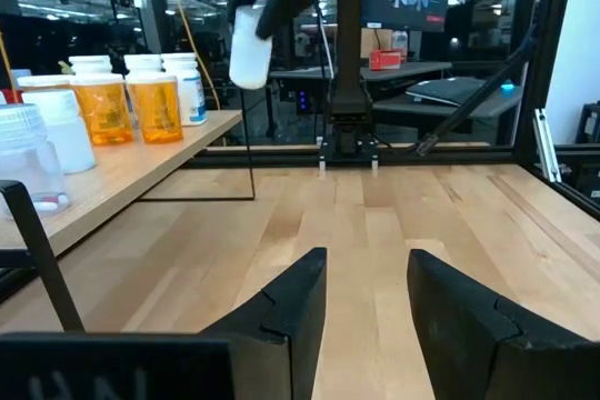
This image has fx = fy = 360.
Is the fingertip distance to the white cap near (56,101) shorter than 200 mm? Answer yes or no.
No
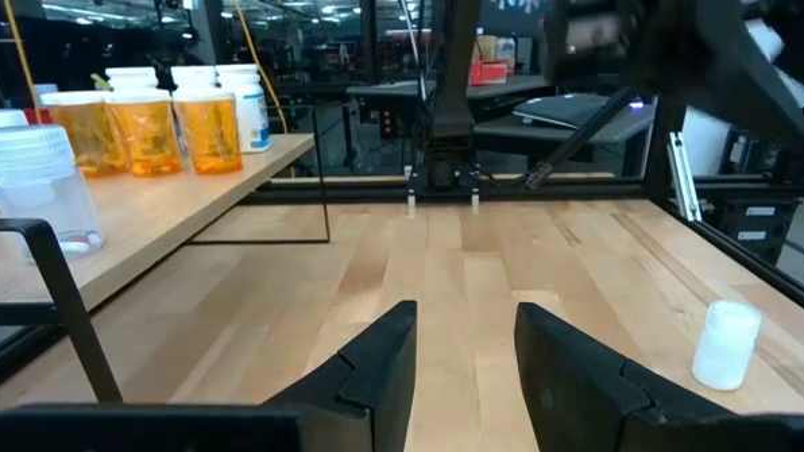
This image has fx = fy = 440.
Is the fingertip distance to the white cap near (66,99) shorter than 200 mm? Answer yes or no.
No
